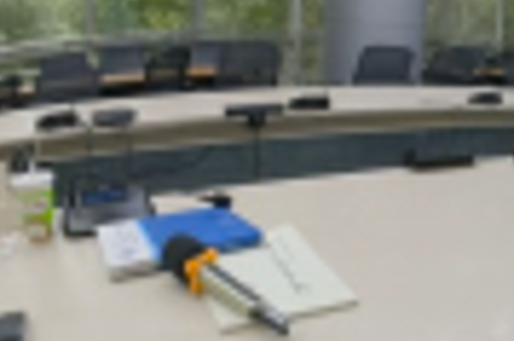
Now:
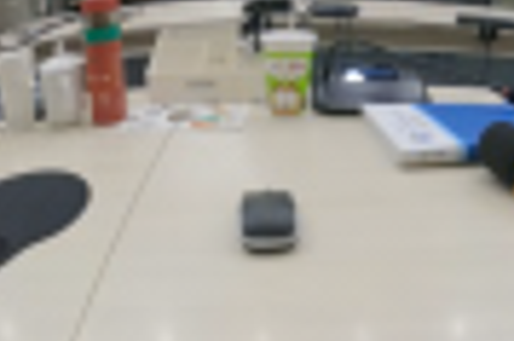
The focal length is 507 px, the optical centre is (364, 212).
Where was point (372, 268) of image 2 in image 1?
out of view
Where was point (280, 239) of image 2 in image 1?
out of view
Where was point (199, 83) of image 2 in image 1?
out of view
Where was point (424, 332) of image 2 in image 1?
out of view
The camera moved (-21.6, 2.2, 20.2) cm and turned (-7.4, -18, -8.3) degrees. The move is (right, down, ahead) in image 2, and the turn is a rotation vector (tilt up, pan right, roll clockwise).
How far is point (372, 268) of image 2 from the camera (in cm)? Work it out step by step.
Match in image 1: out of view, so can't triangulate
Depth ~ 46.3 cm
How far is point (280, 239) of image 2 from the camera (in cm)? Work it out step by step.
Match in image 1: out of view, so can't triangulate
Depth ~ 47.5 cm
